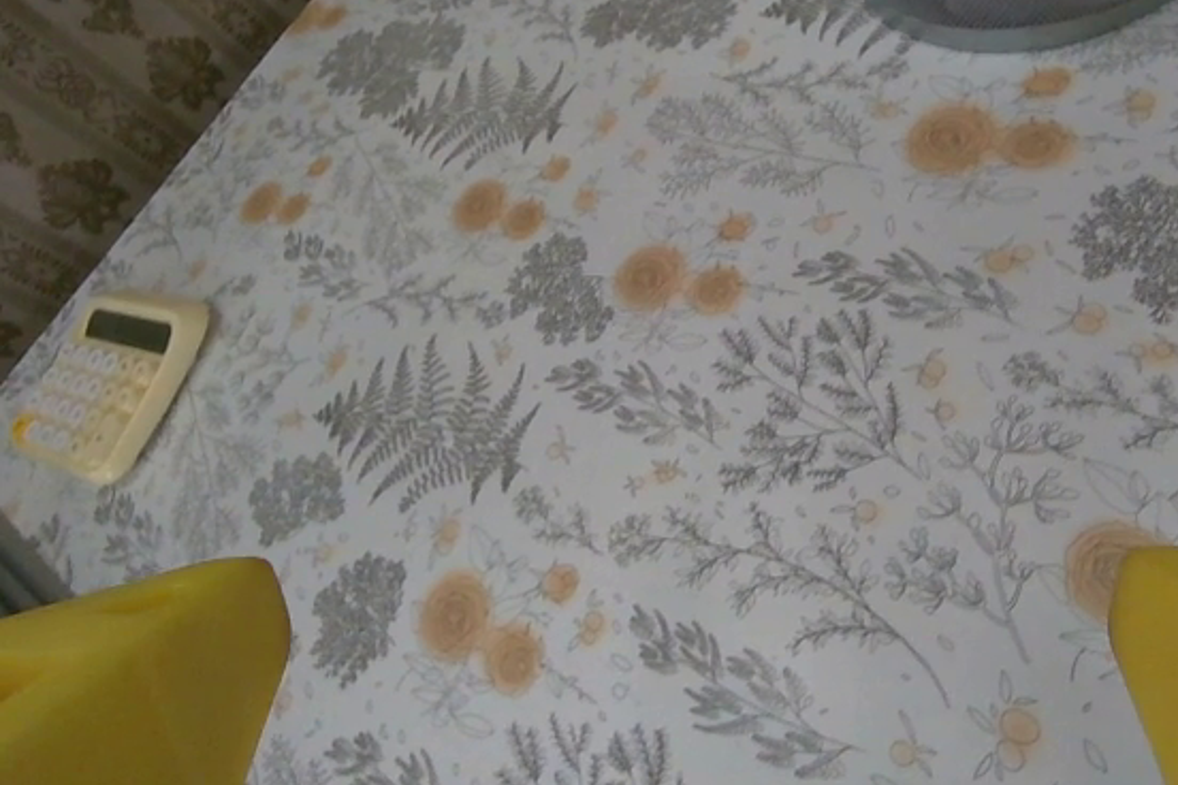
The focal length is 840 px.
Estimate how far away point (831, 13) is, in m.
0.502
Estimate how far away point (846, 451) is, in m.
0.364
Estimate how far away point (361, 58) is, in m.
0.685
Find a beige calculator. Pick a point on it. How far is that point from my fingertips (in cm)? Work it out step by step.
Where the fingertips would meet: at (699, 594), depth: about 9.3 cm
Beige calculator: at (88, 421), depth: about 54.2 cm
Ahead = object depth - fingertip depth = 54.2 - 9.3 = 44.9 cm
Right of the fingertips: about -39.7 cm
Down from the fingertips: about 6.0 cm
Straight-line distance = sqrt(ahead^2 + right^2 + down^2) = sqrt(44.9^2 + (-39.7)^2 + 6.0^2) = 60.2 cm
